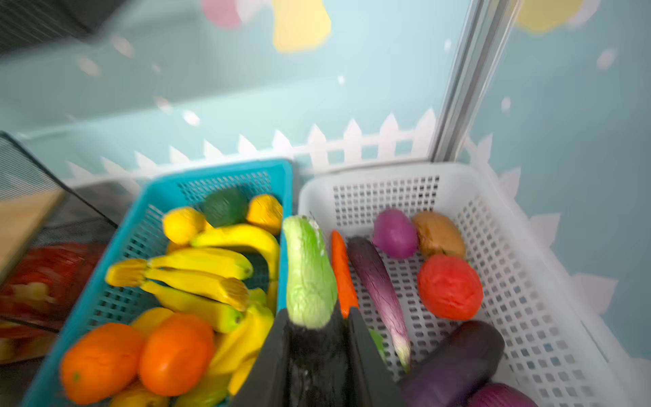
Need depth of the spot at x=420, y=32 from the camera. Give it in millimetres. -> I'd say 280 mm.
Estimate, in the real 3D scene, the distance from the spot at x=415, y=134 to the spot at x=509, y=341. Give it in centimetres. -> They're about 28.8 cm apart.
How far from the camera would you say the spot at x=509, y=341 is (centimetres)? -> Around 26.2 cm.
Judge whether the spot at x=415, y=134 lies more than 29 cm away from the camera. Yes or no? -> yes
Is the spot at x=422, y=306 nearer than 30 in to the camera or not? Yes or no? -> yes
